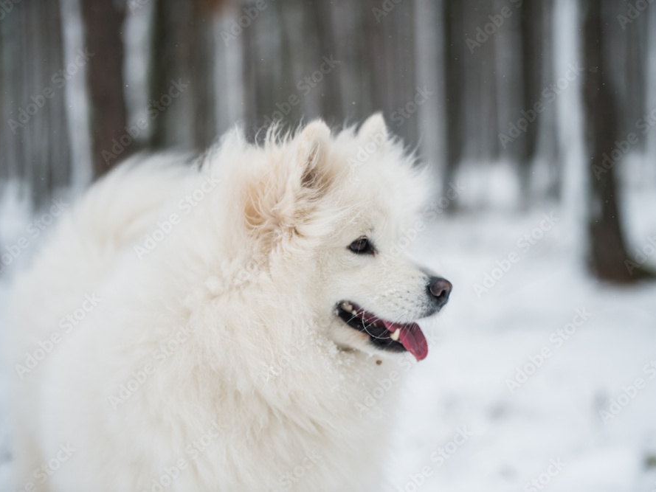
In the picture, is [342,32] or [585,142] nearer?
[585,142]

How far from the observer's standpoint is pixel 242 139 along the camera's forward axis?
8.01 feet

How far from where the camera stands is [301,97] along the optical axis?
1371 centimetres

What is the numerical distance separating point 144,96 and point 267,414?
23.4 feet

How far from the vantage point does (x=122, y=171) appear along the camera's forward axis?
308 centimetres

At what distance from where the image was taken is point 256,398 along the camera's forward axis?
2.11 metres

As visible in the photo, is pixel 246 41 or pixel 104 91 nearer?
pixel 104 91

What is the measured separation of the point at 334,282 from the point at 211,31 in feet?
35.8

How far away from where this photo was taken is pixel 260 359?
2.09m

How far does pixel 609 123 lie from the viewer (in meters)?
6.71

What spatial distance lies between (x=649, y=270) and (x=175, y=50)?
9.06 metres

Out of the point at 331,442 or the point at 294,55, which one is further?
the point at 294,55

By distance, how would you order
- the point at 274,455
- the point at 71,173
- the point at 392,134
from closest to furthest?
the point at 274,455 < the point at 392,134 < the point at 71,173

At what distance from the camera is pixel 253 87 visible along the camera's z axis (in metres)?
17.2

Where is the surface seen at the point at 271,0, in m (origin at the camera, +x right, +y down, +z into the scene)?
(-1.61, -6.97, 13.32)

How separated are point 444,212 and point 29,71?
13.7 meters

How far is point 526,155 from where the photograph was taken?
1799 centimetres

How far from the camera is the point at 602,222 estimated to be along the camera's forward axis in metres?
7.02

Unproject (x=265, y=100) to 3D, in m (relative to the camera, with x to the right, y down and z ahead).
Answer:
(-2.25, -5.21, 16.85)

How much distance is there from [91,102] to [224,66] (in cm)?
1091

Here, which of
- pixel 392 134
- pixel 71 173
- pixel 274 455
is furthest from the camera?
pixel 71 173

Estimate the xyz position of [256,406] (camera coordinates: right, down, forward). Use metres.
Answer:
(-0.32, 0.72, 2.10)

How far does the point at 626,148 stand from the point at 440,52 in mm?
7097
